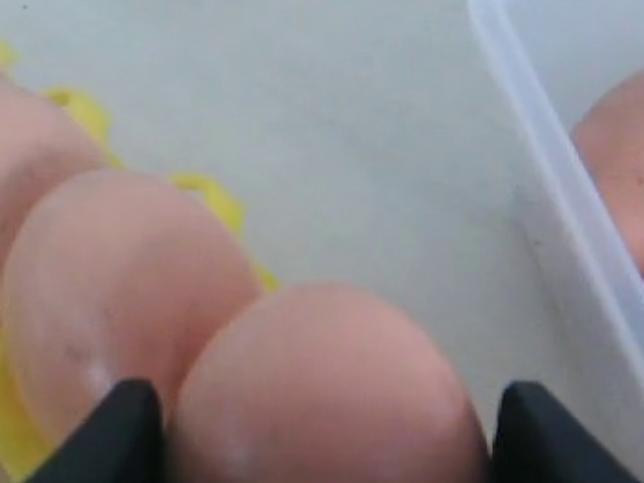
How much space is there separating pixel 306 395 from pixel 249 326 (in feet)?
0.044

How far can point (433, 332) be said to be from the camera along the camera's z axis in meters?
0.209

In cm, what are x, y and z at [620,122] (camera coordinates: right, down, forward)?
(6.0, -2.4, 18.5)

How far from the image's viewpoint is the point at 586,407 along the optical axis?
0.630 feet

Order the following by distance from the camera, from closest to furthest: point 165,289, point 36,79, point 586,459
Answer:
point 586,459 → point 165,289 → point 36,79

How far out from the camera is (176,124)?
0.272 m

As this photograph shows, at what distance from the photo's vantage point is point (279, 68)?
0.924 feet

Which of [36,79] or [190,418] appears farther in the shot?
[36,79]

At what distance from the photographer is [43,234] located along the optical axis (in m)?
0.146

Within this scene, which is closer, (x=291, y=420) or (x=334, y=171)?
(x=291, y=420)

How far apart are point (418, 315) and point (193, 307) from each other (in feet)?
0.280

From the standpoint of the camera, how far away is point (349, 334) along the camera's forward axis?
106 millimetres

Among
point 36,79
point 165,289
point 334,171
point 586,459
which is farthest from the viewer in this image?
point 36,79

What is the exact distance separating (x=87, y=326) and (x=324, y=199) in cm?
11.5

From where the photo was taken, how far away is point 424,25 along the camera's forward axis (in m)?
0.284

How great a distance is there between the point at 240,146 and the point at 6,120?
0.318ft

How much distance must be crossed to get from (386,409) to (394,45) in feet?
0.645

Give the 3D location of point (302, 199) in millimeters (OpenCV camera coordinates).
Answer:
(-5, -11, 244)

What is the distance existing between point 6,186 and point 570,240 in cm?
9.8

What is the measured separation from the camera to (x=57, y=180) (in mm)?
171

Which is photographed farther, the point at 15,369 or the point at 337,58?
the point at 337,58

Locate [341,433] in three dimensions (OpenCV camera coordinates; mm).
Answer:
(2, 20, 98)

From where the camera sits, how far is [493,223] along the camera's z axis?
0.228 metres
